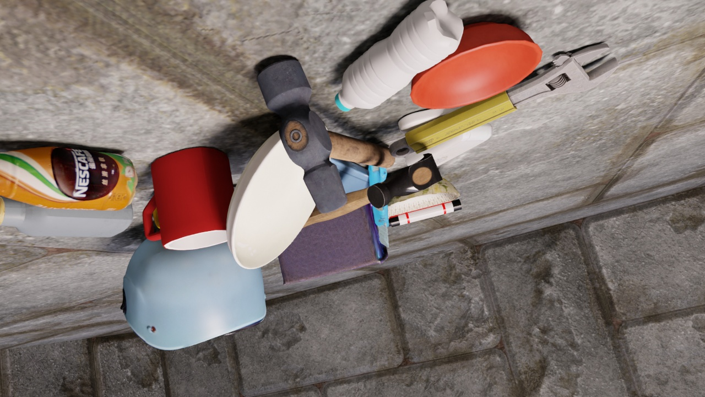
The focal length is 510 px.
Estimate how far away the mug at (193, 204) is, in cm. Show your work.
Opposite edges: (189, 147), (189, 250)
Real span parallel to the image plane ≈ 11.9 cm
Span in the image = 250 - 147 = 103 px
Depth = focal length × real span / span in the image = 510 × 11.9 / 103 = 58.9 cm
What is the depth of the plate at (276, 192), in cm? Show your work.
Opposite edges: (297, 165), (236, 262)
Real span parallel to the image plane ≈ 13.0 cm
Span in the image = √((297 - 236)² + (262 - 165)²) = 115 px
Depth = focal length × real span / span in the image = 510 × 13.0 / 115 = 57.7 cm
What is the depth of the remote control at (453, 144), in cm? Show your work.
Opposite edges: (407, 165), (491, 132)
Real span parallel to the image plane ≈ 13.1 cm
Span in the image = √((491 - 407)² + (165 - 132)²) = 90 px
Depth = focal length × real span / span in the image = 510 × 13.1 / 90 = 74.2 cm
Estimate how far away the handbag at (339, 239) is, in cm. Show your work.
Opposite edges: (280, 266), (377, 232)
Real span parallel to the image plane ≈ 19.1 cm
Span in the image = √((377 - 280)² + (266 - 232)²) = 103 px
Depth = focal length × real span / span in the image = 510 × 19.1 / 103 = 94.6 cm
